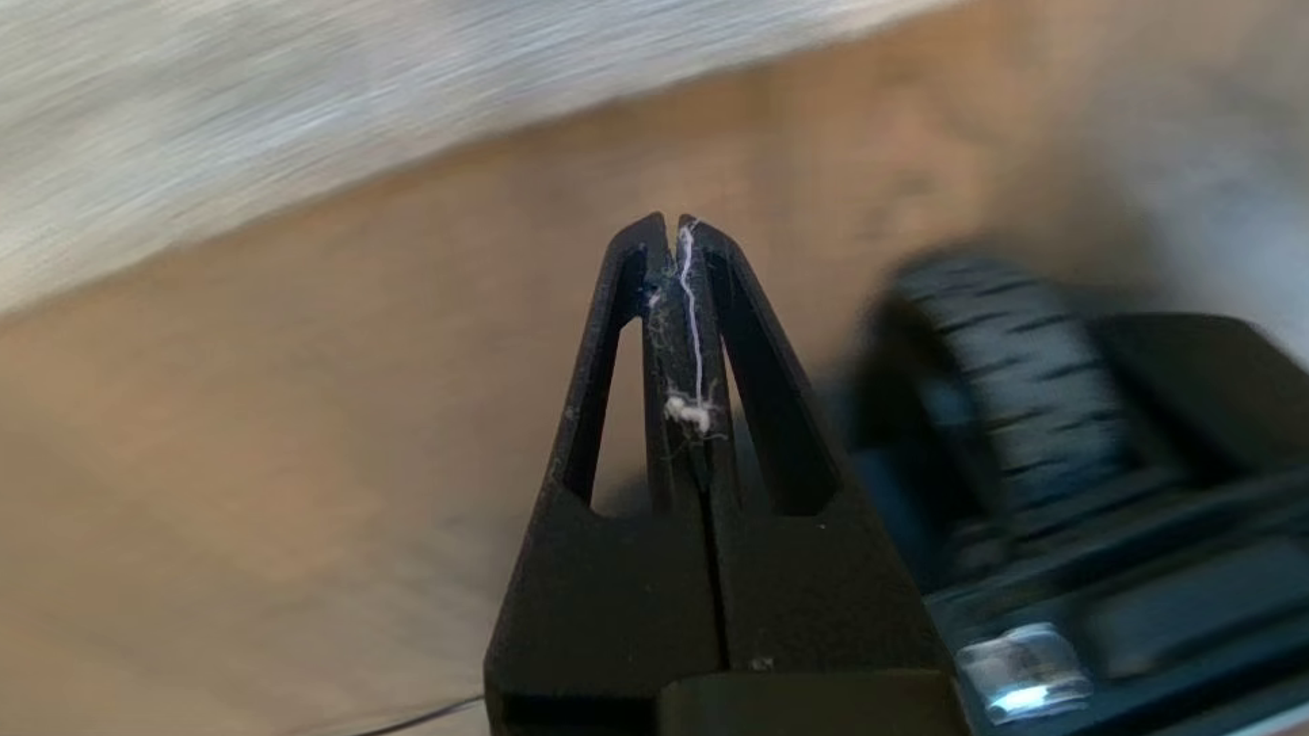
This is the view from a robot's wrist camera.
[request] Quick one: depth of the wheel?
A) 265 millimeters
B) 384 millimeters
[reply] B) 384 millimeters
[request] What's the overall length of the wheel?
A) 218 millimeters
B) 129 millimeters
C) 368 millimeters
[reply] B) 129 millimeters
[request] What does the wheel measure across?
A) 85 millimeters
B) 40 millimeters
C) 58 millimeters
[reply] A) 85 millimeters
